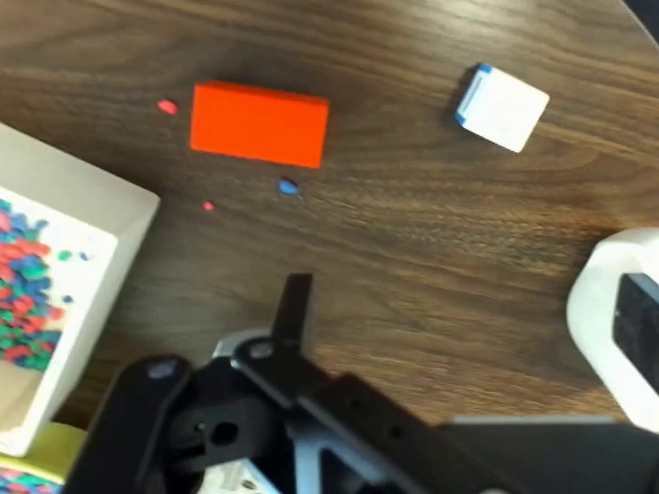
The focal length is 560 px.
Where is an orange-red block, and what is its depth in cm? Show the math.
Position in the image: (254, 123)
Opposite edges: (193, 113), (324, 134)
Size in pixels = sqrt((324 - 193)^2 + (134 - 113)^2) = 133 px
Physical size: about 6.2 cm
Distance from the camera = focal length * physical size / size in pixels = 560 * 6.2 / 133 = 26.1 cm
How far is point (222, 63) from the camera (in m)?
0.282
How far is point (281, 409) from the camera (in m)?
0.098
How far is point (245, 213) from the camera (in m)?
0.303
